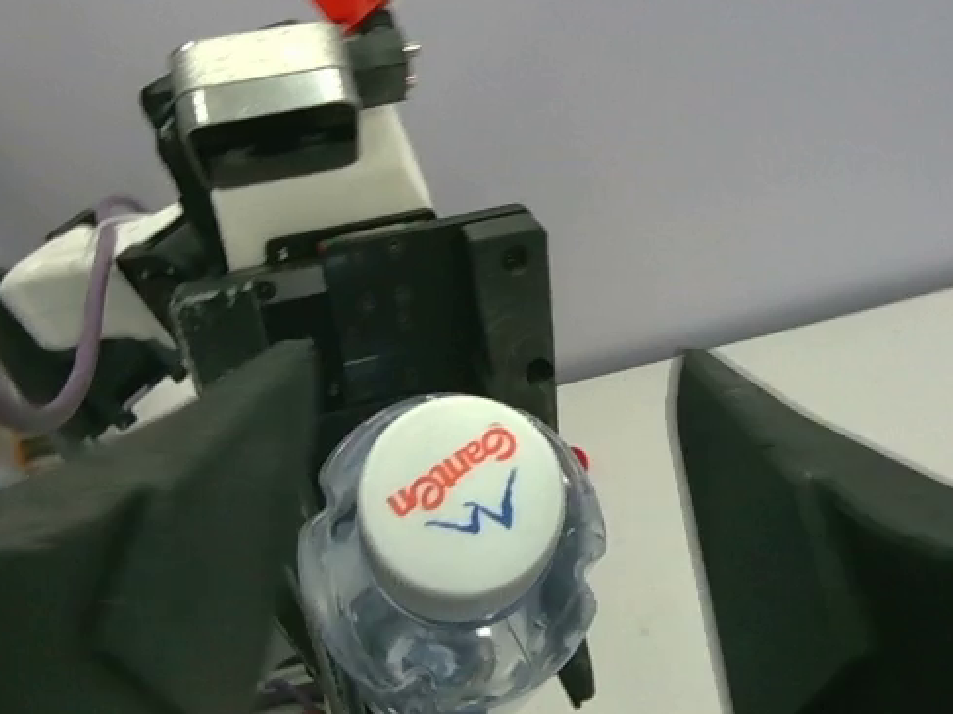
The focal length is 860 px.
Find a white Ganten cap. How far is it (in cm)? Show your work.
Position in the image: (461, 499)
Opposite edges: (460, 397), (460, 620)
Size in the image = 620 - 397 = 223 px
Actual size: about 3.2 cm
Distance = focal length * actual size / size in the image = 860 * 3.2 / 223 = 12.3 cm
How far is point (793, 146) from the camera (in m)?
0.814
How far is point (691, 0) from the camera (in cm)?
70.2
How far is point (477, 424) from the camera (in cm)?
13.1
